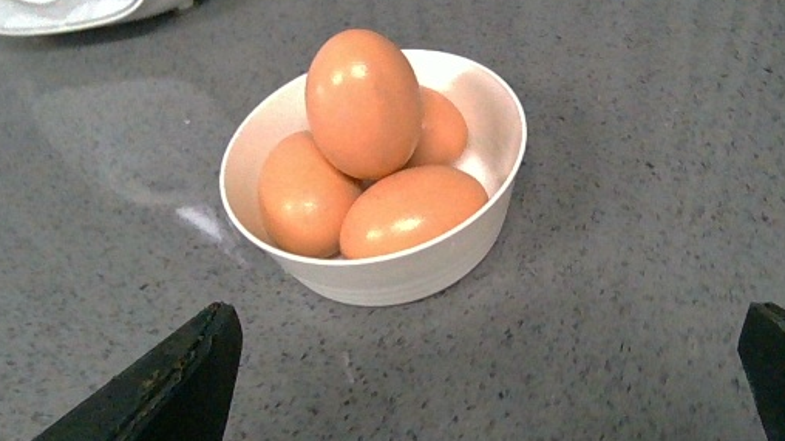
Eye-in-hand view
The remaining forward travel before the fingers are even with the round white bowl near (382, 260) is 8.0 centimeters.
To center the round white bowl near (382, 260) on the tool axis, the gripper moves 2.3 centimeters to the left and 4.9 centimeters down.
